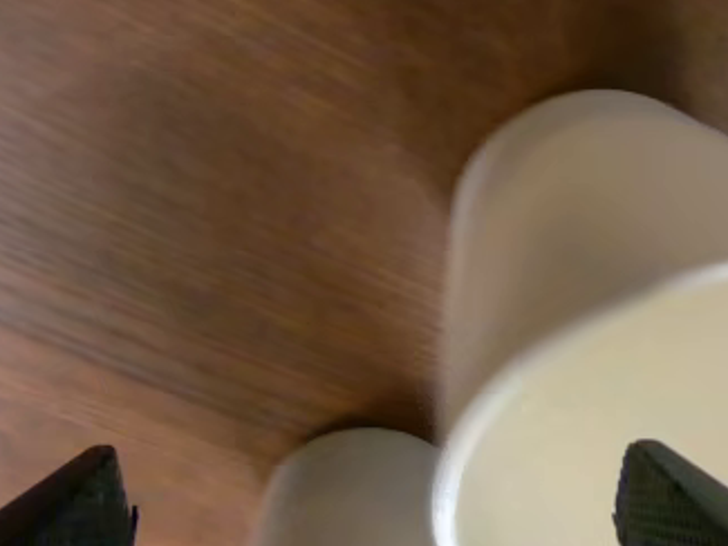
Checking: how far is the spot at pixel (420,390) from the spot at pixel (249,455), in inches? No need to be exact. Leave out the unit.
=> 2
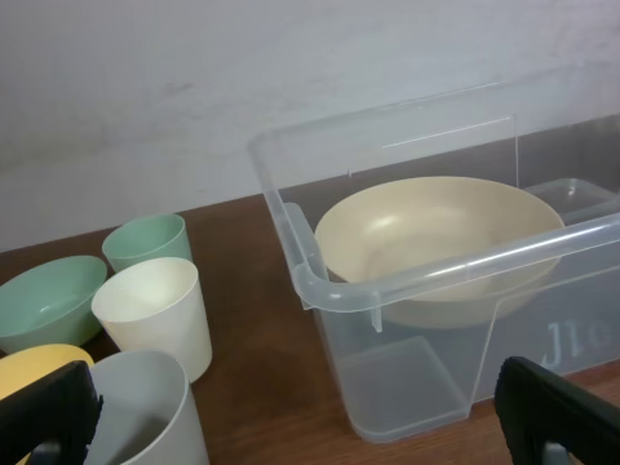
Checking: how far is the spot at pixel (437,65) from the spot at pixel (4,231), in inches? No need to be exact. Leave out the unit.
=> 26
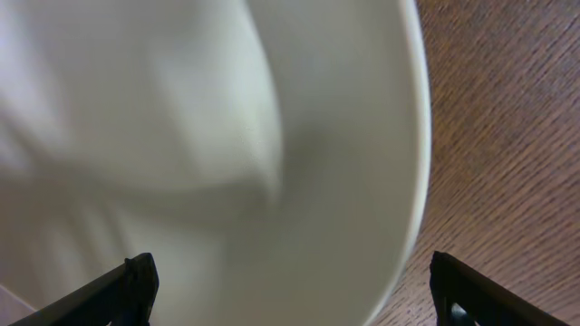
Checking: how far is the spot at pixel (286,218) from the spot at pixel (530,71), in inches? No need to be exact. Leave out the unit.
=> 4
